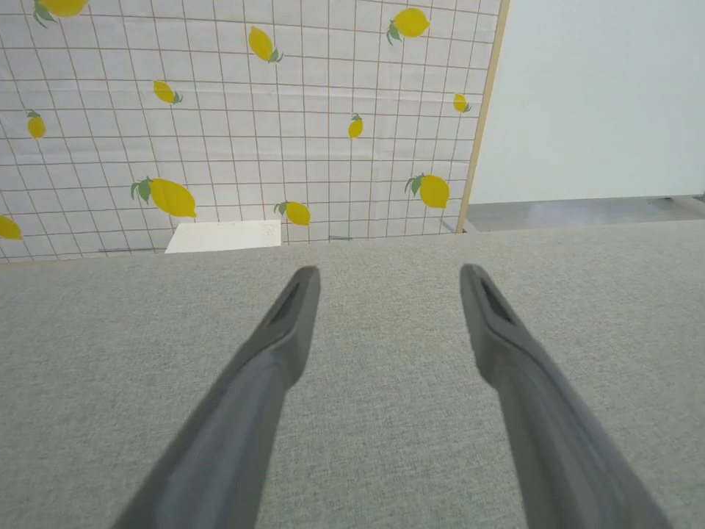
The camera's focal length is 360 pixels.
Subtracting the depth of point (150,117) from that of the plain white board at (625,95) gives 12.5 inches.
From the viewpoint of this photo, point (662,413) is 7.1 inches away.
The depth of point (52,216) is 29.8 inches.
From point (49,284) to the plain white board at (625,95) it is 54.8 inches.
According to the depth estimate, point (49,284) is 11.1 inches from the camera.
